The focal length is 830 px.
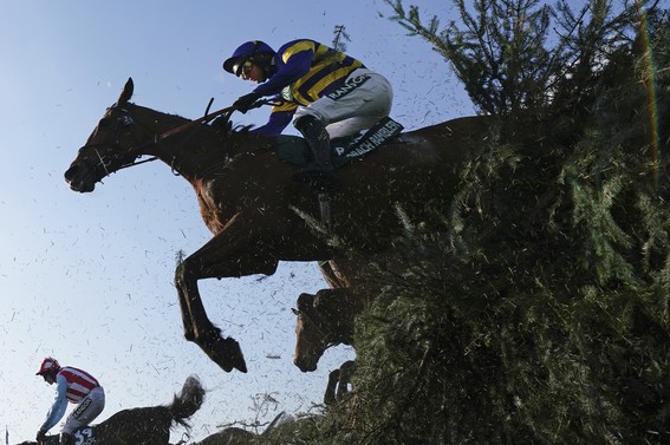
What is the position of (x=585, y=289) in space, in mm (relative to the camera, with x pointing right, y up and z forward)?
(1090, -294, 3628)

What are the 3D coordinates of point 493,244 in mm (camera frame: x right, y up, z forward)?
(776, -111, 4080)

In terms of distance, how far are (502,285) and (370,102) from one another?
8.53 ft

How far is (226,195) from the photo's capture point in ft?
20.8

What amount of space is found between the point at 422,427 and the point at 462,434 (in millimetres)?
198

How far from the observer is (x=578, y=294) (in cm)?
375

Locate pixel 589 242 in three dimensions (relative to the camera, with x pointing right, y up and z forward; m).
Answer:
(1.13, -0.09, 3.72)

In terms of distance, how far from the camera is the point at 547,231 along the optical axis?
13.1 ft

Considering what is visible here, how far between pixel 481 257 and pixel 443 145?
1.89 m

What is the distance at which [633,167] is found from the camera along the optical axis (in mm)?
3657

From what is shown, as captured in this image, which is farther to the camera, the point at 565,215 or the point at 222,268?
the point at 222,268

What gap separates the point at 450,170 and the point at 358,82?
1168 millimetres

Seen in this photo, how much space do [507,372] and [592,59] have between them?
1.76 m

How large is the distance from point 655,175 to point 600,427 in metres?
1.09

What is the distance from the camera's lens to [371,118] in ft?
20.4

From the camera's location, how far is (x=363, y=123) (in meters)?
6.16

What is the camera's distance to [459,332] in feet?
13.5

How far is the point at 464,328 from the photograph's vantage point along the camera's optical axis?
4.08 meters

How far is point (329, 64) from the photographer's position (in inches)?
252

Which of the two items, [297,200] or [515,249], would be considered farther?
[297,200]
